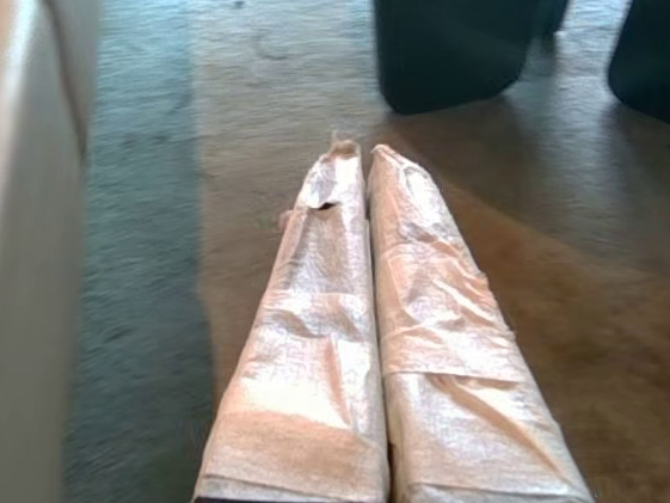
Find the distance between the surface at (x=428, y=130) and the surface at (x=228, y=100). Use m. 0.318
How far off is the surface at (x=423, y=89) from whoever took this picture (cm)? 118.0
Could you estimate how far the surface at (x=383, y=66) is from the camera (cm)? 113.3
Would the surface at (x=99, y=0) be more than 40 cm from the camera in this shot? Yes.
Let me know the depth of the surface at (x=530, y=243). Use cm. 104.3
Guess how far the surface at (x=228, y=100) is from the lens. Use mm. 1216
